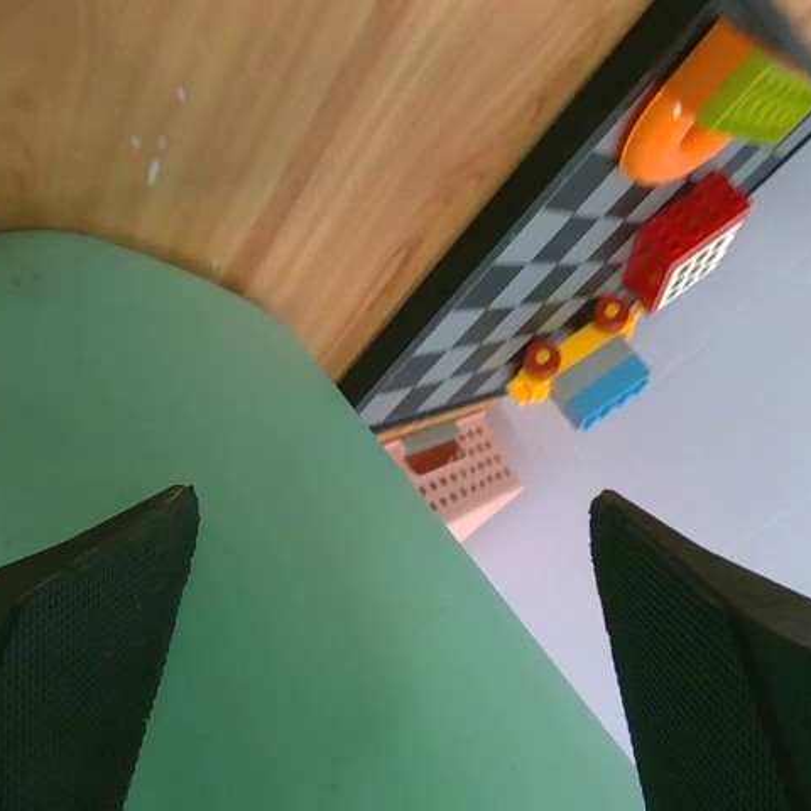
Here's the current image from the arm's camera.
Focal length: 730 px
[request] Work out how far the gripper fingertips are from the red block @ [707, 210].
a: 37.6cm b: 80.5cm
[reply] a: 37.6cm
